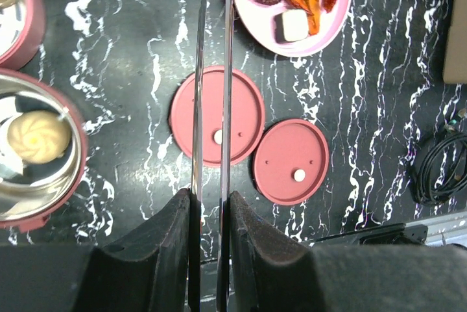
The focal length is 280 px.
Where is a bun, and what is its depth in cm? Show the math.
Position in the image: (41, 136)
Edge pixels: (39, 110), (39, 164)
Apparent size = 164 - 110 = 54 px
Actual size ≈ 6.0 cm
Distance from the camera = focal length × actual size / apparent size = 280 × 6.0 / 54 = 31.1 cm
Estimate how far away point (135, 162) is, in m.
0.387
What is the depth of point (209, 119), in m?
0.409
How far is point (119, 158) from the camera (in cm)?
37.9
